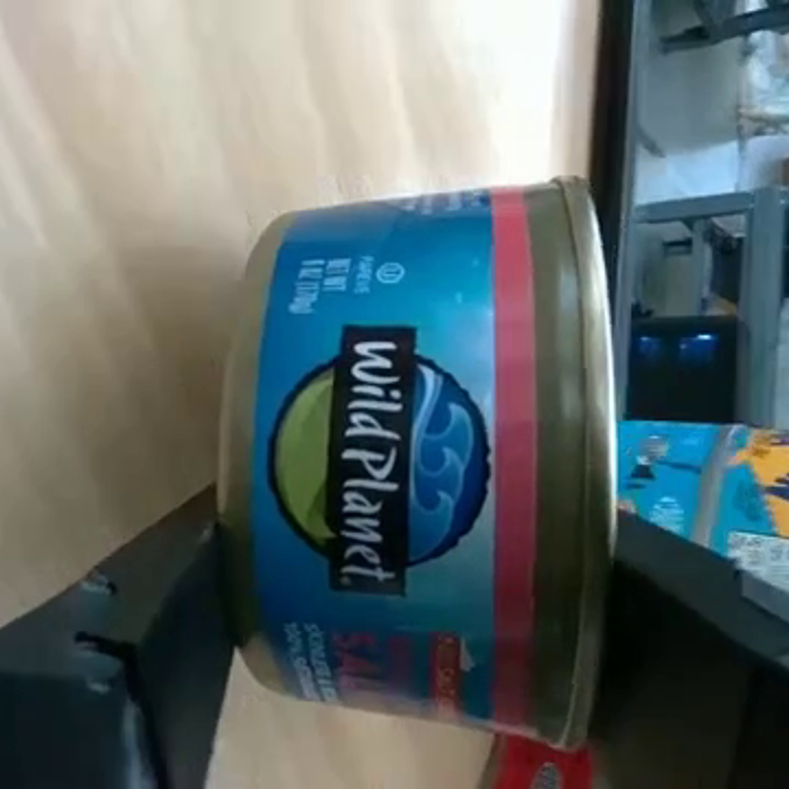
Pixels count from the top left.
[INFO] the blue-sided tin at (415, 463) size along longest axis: 2.7 in
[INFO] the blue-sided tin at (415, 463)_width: 1.8 in
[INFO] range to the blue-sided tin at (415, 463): 3.1 in
